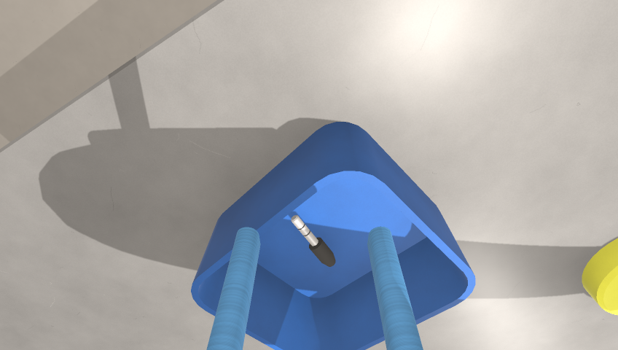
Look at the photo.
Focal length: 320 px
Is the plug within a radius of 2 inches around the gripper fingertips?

No

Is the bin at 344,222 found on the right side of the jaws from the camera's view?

Yes

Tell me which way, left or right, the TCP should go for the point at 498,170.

Right

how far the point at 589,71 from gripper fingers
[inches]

7.3 inches

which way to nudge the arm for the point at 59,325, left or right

Left

